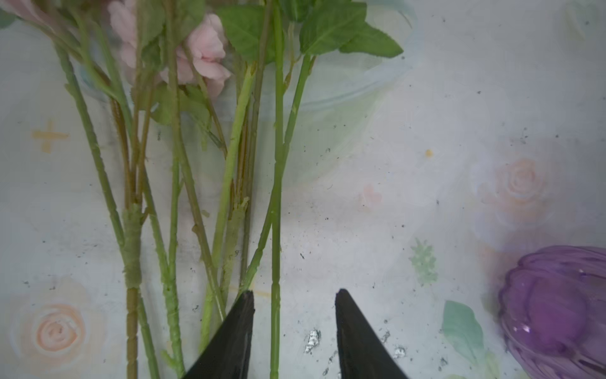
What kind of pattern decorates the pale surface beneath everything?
Faded flowers and leaves
How much larger is the depth of the stem at pixel (276, 197) than that of the spot at (134, 214)?
Approx. 0.043 m
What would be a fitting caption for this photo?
A gripper reaches toward a bunch of flower stems laid out on a floral surface.
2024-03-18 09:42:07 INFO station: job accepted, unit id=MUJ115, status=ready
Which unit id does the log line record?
The log line records the unit id MUJ115.
Find the depth of the spot at (65, 209).
Approx. 0.157 m
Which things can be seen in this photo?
Flower stems with green leaves and pink blooms, a clear rounded object, a purple ridged object, and two dark gripper fingers are in view over a light patterned surface.
From this vantage point, how far off is the spot at (539, 356)?
Approx. 0.163 m
